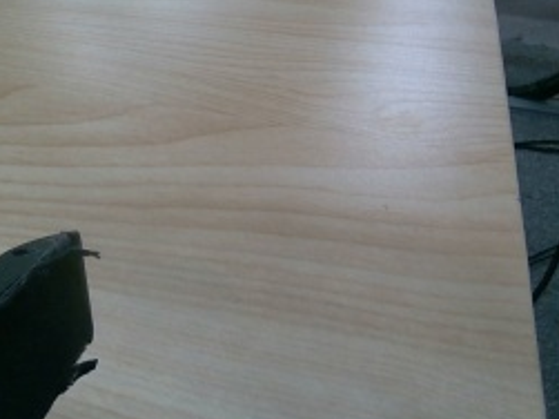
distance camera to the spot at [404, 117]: 19.6 centimetres
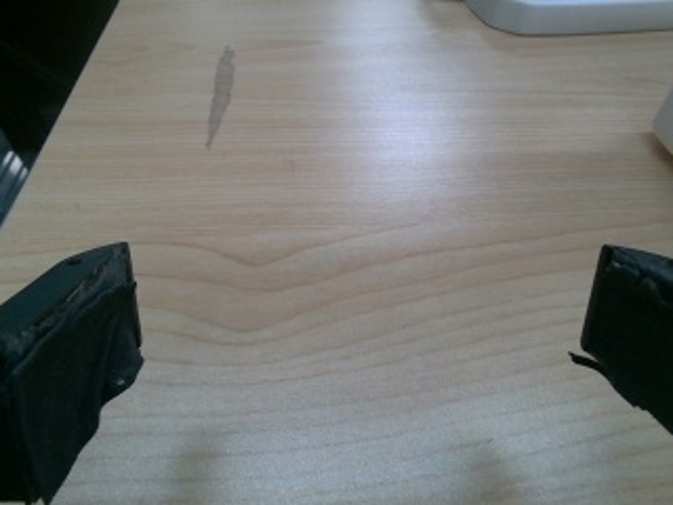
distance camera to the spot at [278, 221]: 16.9 centimetres
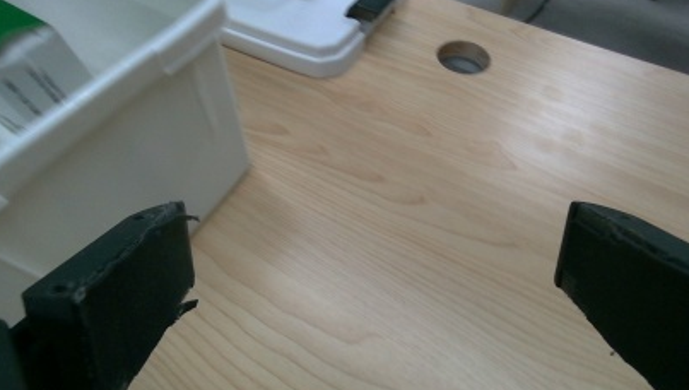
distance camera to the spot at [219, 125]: 21.2 centimetres
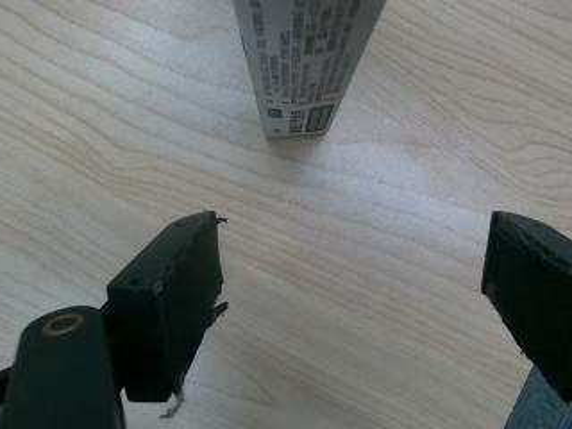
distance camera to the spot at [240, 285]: 17.0 centimetres
